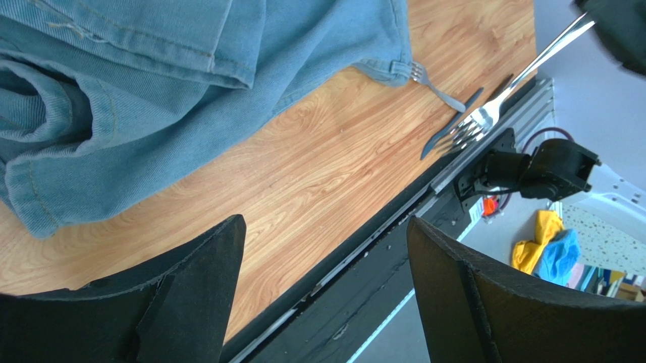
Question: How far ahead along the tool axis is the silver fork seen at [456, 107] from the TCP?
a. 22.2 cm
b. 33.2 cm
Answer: b

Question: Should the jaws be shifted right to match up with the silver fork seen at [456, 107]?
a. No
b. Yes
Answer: b

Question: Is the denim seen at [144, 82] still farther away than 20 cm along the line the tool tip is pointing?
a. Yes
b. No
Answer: b

